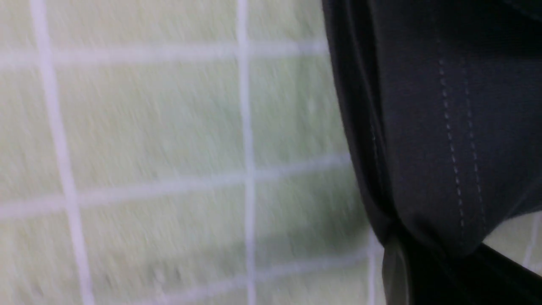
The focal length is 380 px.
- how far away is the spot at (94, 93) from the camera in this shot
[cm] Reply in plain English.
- The spot at (94, 93) has a depth from the camera of 9.4cm.
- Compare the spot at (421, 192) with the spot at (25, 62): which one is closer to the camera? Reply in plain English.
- Of the spot at (421, 192) and the spot at (25, 62), the camera is closer to the spot at (25, 62).
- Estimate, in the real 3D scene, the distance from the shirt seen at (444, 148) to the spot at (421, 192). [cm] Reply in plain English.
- The shirt seen at (444, 148) and the spot at (421, 192) sit about 1.4cm from each other.
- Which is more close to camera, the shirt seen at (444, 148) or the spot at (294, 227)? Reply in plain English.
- Depth-wise, of the shirt seen at (444, 148) and the spot at (294, 227), the nearer is the shirt seen at (444, 148).
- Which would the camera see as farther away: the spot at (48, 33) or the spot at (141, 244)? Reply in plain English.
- Seen from the camera, of the spot at (48, 33) and the spot at (141, 244) the further one is the spot at (141, 244).
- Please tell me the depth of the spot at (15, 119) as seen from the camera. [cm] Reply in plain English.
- The camera is separated from the spot at (15, 119) by 8.9cm.
